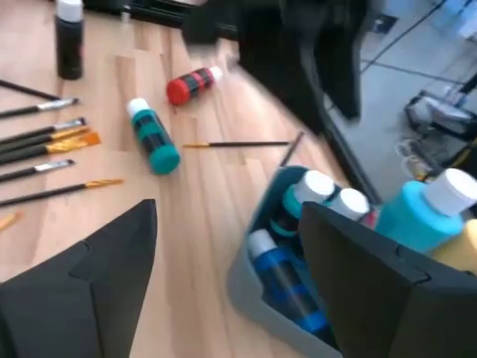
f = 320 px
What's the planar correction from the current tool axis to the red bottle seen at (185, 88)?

Correction is 3.7cm left and 2.0cm up.

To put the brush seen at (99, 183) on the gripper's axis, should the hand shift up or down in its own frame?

You'd move down.

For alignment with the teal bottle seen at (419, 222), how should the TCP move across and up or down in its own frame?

It's 14.1cm right and 5.1cm down.

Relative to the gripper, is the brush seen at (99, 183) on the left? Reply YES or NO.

YES.

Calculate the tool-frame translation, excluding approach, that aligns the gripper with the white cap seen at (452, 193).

Move 15.7cm right and 2.8cm down.

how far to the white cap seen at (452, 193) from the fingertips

18.9cm away.

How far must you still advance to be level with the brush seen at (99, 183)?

The brush seen at (99, 183) is 21.0cm ahead.

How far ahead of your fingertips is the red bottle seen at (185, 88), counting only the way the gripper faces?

Approximately 35.2cm.

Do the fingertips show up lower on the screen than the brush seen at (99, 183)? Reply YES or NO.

YES.

